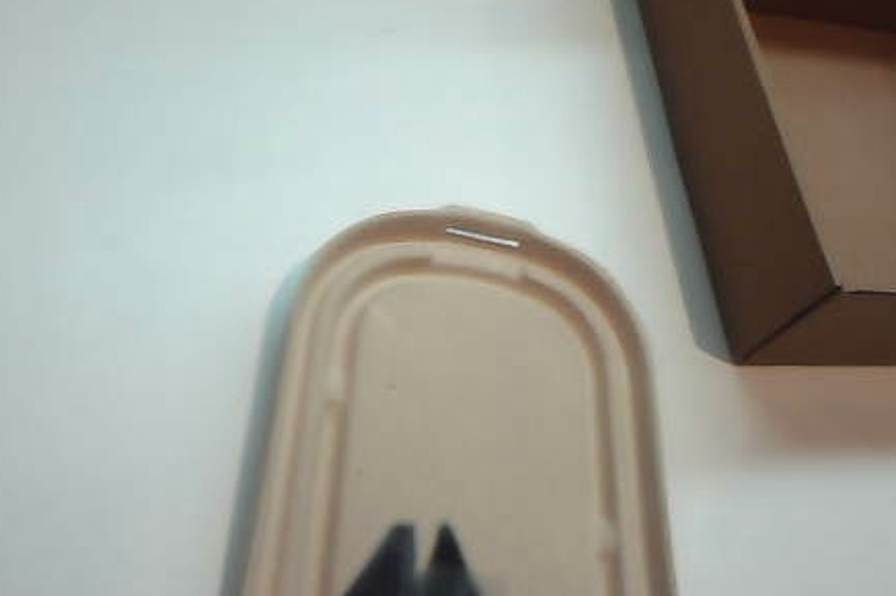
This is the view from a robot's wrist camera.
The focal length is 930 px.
Q1. To grab the paper box at pixel (894, 132), do I steer left or right?
Options: left | right
A1. right

Q2. Is 20 in more than the distance from the fingertips to the lid at pixel (455, 455)?
Options: No | Yes
A2. Yes

Q3. How far does the TCP still need to travel forward to reach the level of the paper box at pixel (894, 132)?
Options: 13 in | 22 in | 8 in
A3. 13 in

